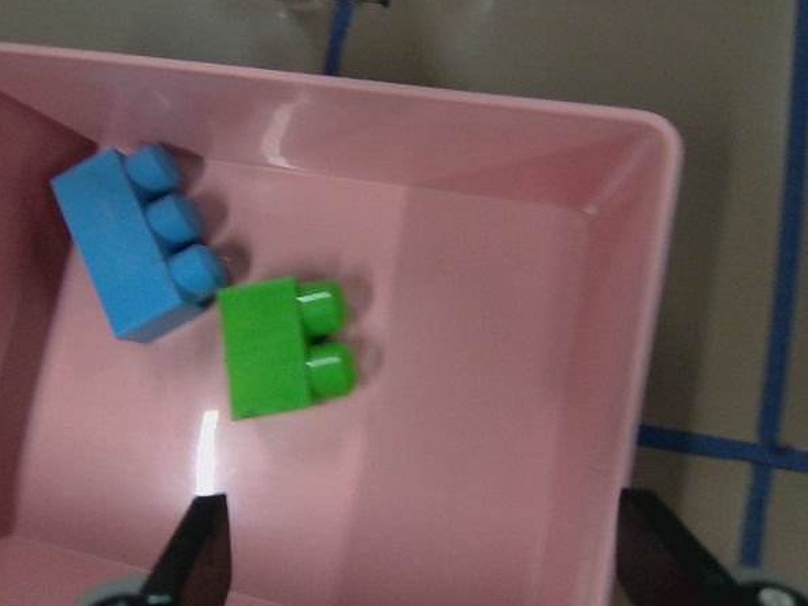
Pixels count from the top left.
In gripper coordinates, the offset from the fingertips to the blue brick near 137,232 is 13.1 centimeters to the left, 6.2 centimeters up and 16.8 centimeters forward.
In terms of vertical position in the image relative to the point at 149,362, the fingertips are further down.
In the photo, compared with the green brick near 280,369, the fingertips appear lower.
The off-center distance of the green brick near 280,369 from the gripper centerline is 5.6 centimeters to the left.
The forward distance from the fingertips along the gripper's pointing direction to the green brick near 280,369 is 13.8 centimeters.
